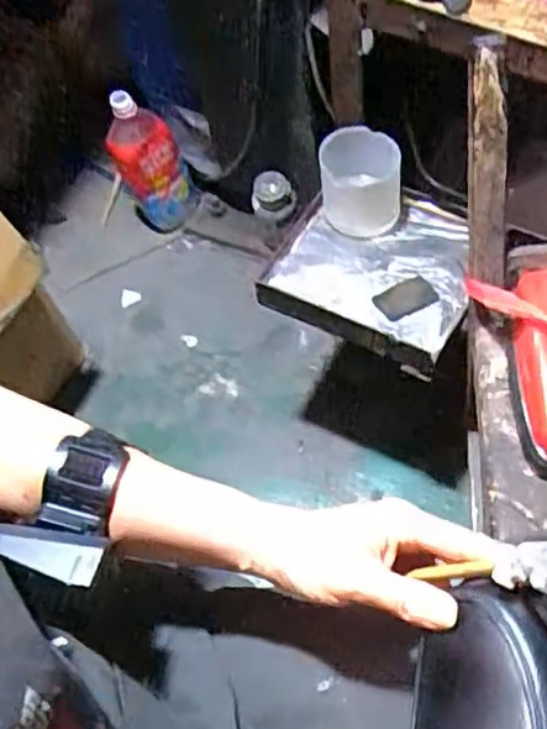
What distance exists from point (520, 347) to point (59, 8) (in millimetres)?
1001

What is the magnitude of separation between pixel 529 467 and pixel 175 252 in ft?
2.358

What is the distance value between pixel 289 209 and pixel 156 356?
0.290 m

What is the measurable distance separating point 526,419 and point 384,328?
18.6cm

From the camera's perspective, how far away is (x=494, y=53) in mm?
598

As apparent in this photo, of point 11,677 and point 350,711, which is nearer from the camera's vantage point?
point 11,677

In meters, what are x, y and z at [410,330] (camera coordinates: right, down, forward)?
(0.149, -0.032, 0.774)

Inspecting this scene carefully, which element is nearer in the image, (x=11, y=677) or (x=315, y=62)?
(x=11, y=677)

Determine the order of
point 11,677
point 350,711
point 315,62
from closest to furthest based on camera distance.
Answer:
point 11,677 → point 350,711 → point 315,62

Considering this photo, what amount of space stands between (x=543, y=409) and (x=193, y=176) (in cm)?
75.0

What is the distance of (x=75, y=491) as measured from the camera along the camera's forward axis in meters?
0.409

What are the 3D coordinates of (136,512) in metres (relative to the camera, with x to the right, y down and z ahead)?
(-0.072, 0.084, 0.406)

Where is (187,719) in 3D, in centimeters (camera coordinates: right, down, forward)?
(-5.3, 21.8, 42.6)

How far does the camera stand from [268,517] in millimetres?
406

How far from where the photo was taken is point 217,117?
113.9cm

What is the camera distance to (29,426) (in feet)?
1.390

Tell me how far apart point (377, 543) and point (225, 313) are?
2.591ft

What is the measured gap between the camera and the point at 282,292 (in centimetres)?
82.1

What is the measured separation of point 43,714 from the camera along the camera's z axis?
0.964 feet

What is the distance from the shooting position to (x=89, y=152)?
130.9cm

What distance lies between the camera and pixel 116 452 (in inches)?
16.67

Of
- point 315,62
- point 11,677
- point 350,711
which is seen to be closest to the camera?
point 11,677
